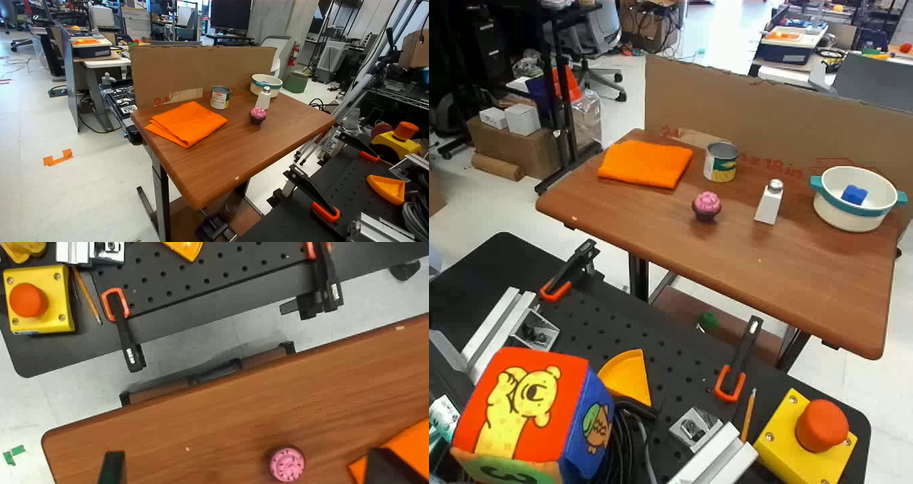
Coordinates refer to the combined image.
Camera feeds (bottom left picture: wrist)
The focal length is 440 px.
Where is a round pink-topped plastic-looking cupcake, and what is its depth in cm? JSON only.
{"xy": [288, 464], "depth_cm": 59.3}
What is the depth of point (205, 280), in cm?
58.2
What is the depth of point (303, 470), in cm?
61.8
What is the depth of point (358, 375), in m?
0.589
